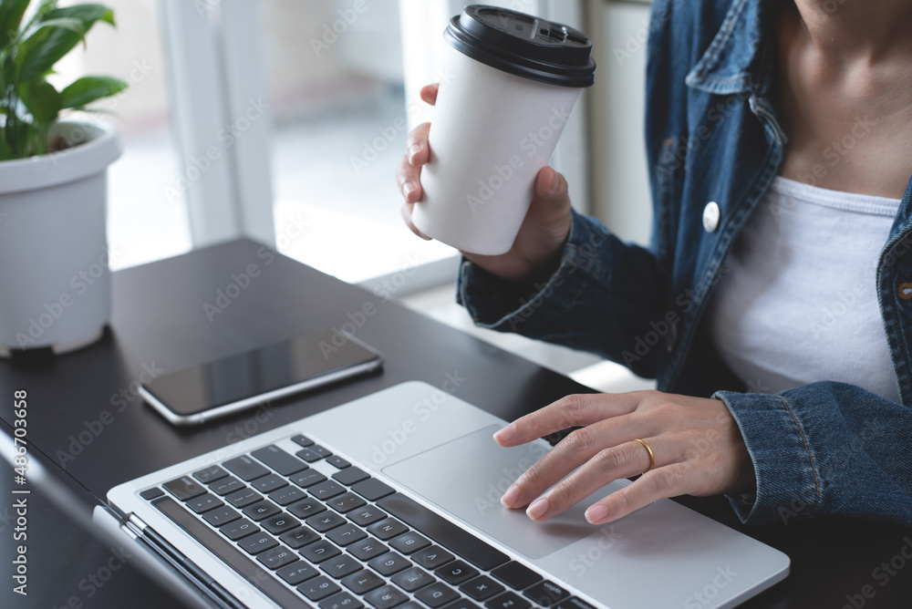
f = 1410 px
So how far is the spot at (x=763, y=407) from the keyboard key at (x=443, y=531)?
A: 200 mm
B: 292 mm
A
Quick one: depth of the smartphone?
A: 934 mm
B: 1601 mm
A
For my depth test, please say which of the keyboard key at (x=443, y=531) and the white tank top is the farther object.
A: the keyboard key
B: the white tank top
B
